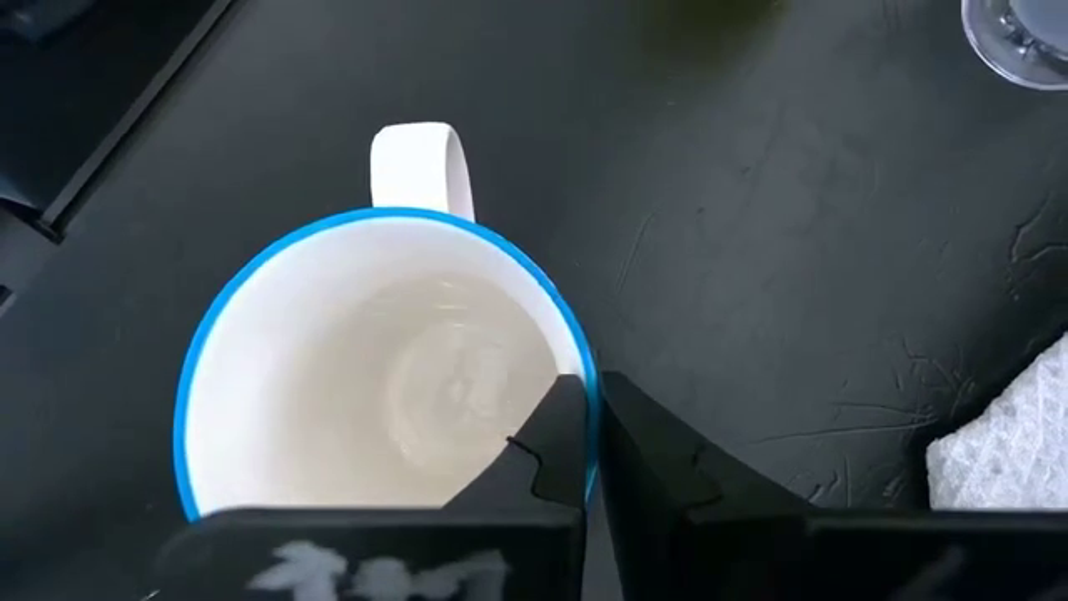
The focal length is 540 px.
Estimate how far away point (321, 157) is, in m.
0.218
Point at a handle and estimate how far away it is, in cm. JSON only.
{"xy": [419, 167], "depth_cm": 12.7}
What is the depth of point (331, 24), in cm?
22.6
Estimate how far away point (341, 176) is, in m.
0.217
